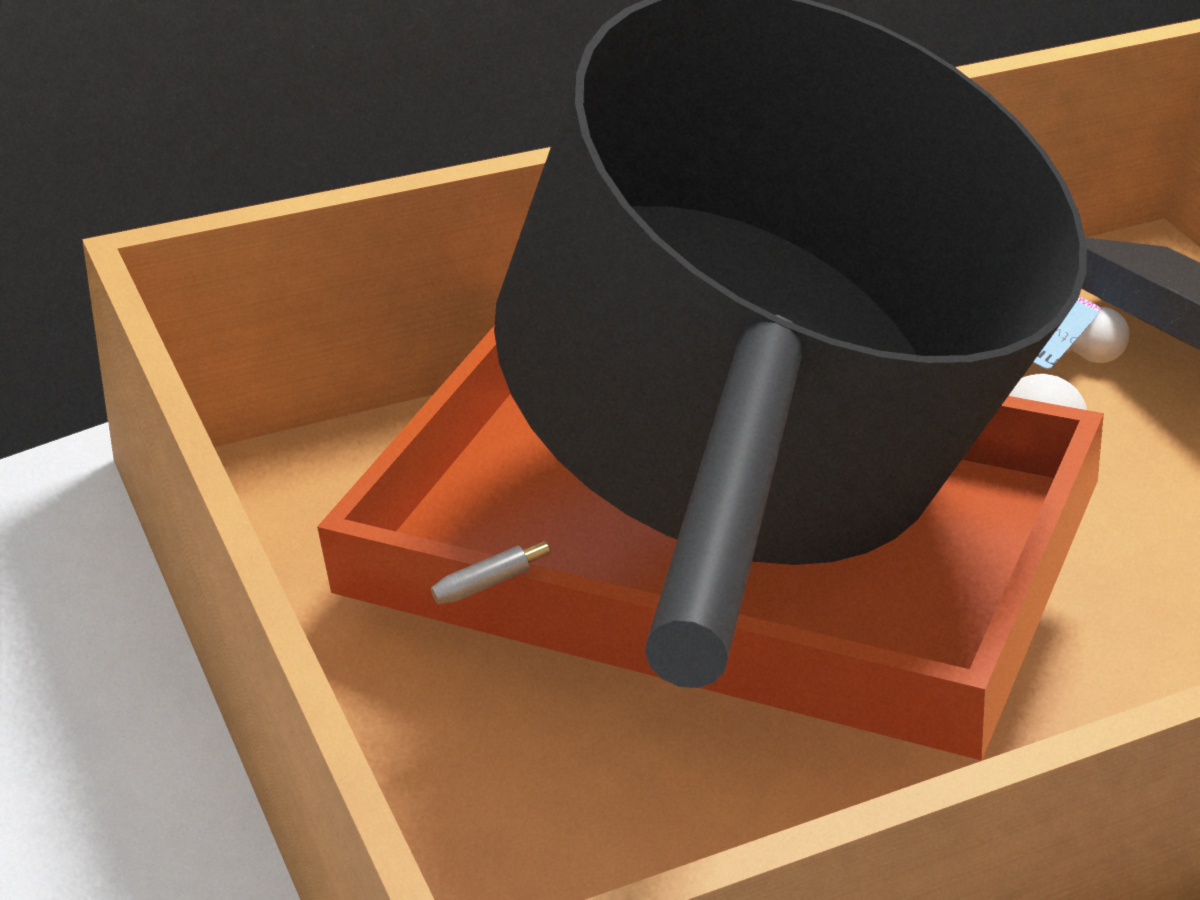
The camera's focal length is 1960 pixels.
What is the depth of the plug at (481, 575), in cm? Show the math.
True size ≈ 4.9 cm
Edges: (433, 596), (549, 546)
Apparent size = √((549 - 433)² + (596 - 546)²) = 126 px
Distance from the camera = focal length × true size / apparent size = 1960 × 4.9 / 126 = 76.2 cm
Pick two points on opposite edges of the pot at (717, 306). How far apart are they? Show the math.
True size ≈ 18.8 cm
Edges: (540, 176), (949, 476)
Apparent size = √((949 - 540)² + (476 - 176)²) = 507 px
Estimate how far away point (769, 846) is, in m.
0.587
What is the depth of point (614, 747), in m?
0.770
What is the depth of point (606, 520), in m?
0.822
